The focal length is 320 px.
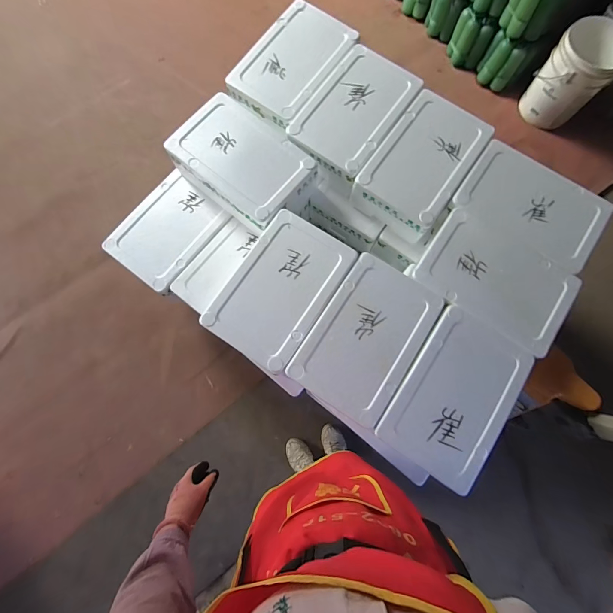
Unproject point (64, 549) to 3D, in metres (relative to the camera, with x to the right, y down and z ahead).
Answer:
(-0.903, 0.906, 1.189)

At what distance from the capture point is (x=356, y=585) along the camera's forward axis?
25.1 centimetres

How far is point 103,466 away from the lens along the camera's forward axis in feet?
4.22

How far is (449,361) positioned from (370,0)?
206.4 cm

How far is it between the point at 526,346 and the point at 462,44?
1629 millimetres

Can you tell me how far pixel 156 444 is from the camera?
4.324 ft

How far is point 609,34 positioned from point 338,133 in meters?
1.33

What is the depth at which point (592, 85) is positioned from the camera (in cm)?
138.3

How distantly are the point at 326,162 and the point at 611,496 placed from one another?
1.65m

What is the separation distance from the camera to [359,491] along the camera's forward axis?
60.1 cm

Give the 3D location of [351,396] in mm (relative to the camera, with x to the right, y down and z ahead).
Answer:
(120, 237, 845)

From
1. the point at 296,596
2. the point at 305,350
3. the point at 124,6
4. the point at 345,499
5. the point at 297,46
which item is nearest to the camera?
the point at 296,596

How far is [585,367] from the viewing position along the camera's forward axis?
5.074ft

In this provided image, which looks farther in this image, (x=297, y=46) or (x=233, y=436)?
(x=233, y=436)

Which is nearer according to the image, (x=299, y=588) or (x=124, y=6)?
(x=299, y=588)

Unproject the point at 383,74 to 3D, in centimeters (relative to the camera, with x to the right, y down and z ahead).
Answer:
(25.0, -75.4, 103.7)

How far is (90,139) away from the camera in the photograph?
175.1 centimetres

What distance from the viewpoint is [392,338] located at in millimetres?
875

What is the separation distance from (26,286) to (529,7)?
2.52 m

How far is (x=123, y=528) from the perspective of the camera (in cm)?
121.0

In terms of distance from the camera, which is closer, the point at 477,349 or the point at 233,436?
the point at 477,349

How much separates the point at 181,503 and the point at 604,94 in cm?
220.4

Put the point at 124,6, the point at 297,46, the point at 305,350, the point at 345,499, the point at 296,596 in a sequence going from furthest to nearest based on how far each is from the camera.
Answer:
the point at 124,6 > the point at 297,46 > the point at 305,350 > the point at 345,499 > the point at 296,596
